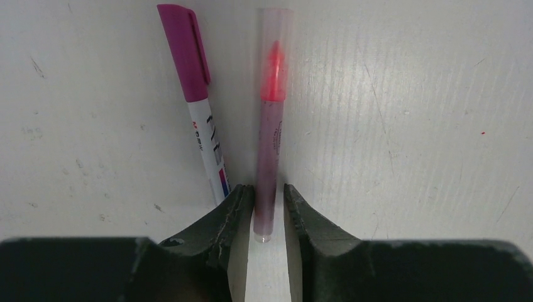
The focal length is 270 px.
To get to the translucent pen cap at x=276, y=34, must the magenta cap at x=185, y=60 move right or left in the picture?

Right

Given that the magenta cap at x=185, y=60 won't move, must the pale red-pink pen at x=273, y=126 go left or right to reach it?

Left

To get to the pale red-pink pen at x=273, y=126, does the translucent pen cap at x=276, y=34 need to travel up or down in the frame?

Down

